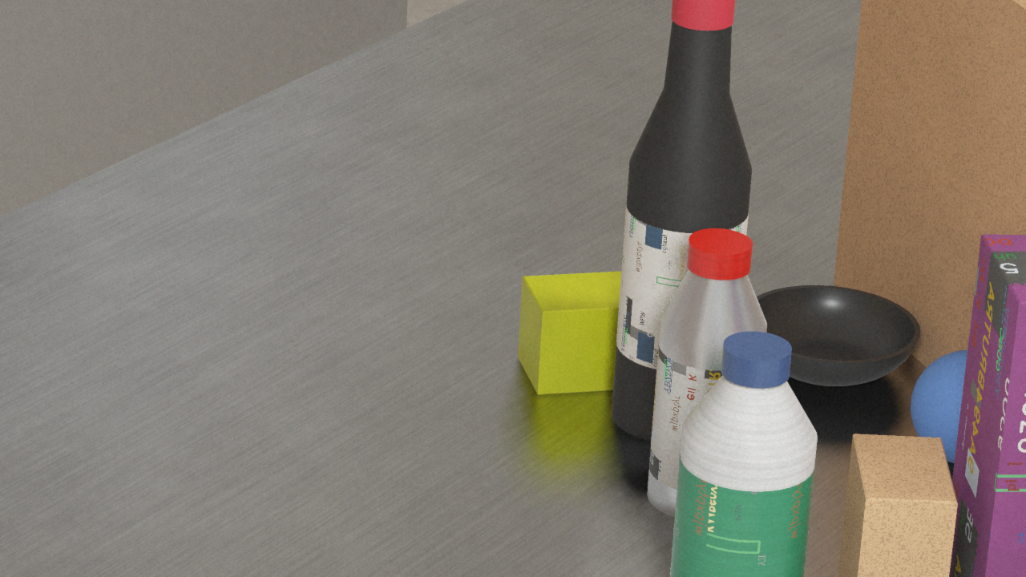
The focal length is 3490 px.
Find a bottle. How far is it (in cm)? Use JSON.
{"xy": [676, 194], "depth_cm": 168.0}
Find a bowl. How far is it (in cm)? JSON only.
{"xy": [839, 332], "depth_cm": 184.7}
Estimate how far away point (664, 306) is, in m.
1.705
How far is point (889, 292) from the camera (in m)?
1.860
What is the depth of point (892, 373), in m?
1.821
